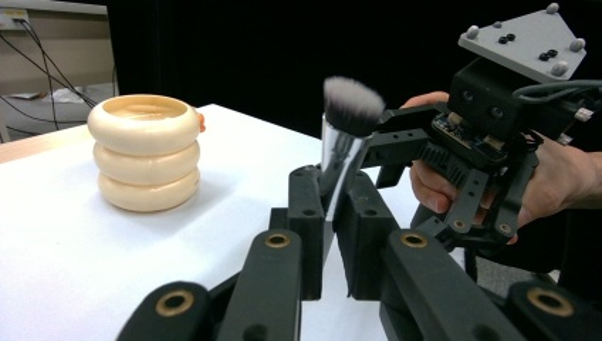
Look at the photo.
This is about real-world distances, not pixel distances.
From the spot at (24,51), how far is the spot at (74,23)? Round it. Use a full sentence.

The distance of the spot at (24,51) from the spot at (74,23) is about 0.24 m.

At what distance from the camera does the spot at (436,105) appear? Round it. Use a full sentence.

The camera sees the spot at (436,105) at a depth of 0.22 m.

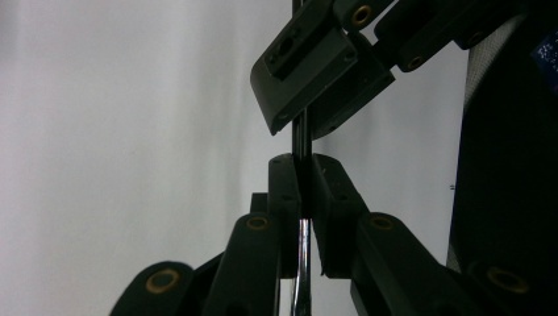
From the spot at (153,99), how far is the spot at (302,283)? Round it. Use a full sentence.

The distance of the spot at (153,99) from the spot at (302,283) is about 0.13 m.

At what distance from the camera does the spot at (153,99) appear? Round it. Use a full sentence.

The camera sees the spot at (153,99) at a depth of 0.17 m.

